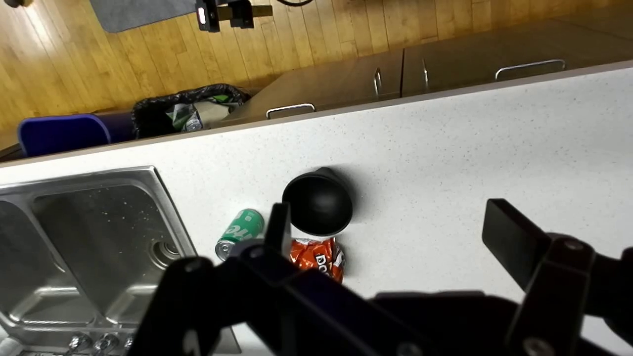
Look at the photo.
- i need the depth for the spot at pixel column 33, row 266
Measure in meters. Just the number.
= 1.114
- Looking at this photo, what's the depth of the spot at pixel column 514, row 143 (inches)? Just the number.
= 21.6
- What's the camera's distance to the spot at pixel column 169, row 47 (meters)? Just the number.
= 1.513
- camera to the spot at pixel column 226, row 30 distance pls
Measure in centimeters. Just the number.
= 143.1
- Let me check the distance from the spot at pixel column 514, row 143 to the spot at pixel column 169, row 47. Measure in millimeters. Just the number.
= 1422
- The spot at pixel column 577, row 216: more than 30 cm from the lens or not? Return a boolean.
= True
